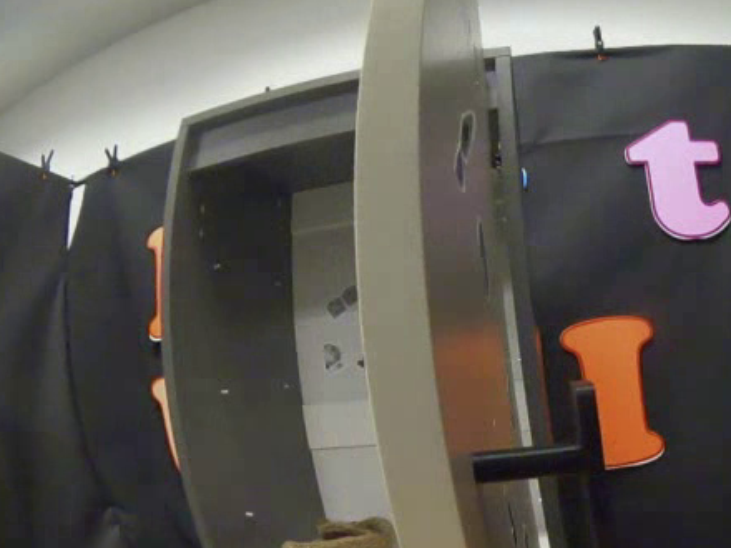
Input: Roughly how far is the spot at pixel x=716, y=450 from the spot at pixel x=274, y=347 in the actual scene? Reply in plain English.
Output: approx 68.4 cm
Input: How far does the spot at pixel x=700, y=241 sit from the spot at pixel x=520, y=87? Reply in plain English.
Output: Around 49.1 cm.
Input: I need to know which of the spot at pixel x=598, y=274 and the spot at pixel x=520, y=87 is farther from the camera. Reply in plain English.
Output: The spot at pixel x=520, y=87 is further away.
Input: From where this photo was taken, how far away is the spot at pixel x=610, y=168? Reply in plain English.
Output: The spot at pixel x=610, y=168 sits about 85.5 cm away.
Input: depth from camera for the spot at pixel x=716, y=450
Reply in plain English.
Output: 65.7 cm, roughly.
